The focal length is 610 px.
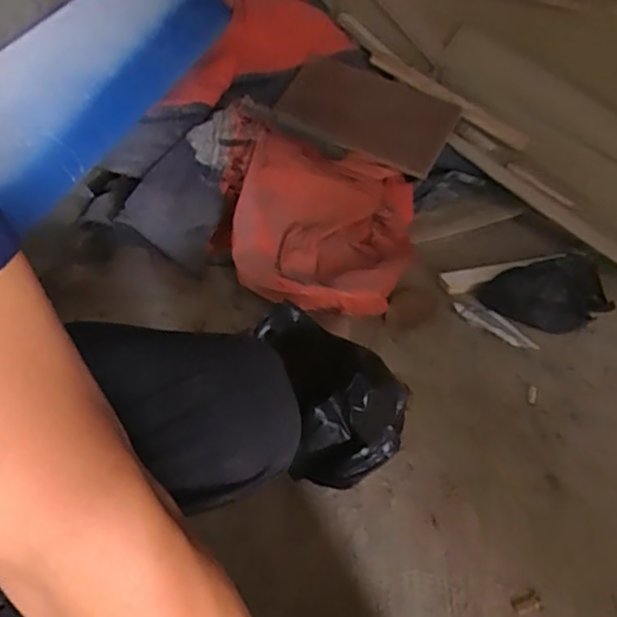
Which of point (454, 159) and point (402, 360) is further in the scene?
point (454, 159)

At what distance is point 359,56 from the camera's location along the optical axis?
4.016 ft

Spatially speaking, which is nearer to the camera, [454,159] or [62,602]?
[62,602]

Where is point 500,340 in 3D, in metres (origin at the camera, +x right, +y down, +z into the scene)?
(0.296, 0.050, 0.937)

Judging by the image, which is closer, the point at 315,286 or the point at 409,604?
the point at 409,604

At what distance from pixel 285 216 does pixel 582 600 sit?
2.397 feet

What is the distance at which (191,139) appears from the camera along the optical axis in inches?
42.94

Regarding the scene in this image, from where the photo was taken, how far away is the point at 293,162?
1095mm

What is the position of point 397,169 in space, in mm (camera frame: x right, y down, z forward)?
(167, -261, 1143)

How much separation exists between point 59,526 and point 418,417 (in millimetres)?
639

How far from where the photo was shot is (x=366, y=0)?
127.8 cm

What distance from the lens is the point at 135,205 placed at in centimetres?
96.8

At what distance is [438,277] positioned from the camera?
1.037 m

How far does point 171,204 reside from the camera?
3.311ft

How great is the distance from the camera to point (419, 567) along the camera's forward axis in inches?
24.96

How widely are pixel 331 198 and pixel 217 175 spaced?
0.691ft

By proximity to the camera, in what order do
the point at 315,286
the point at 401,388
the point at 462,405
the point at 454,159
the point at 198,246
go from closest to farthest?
the point at 401,388, the point at 462,405, the point at 315,286, the point at 198,246, the point at 454,159

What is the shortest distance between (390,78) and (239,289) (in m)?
0.568

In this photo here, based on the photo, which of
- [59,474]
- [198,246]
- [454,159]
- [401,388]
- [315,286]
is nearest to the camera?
[59,474]

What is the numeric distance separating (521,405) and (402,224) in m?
0.384

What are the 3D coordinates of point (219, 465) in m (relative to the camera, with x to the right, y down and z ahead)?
(-0.055, 0.097, 0.376)

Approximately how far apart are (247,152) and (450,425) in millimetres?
588

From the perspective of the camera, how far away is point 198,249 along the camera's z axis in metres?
1.012
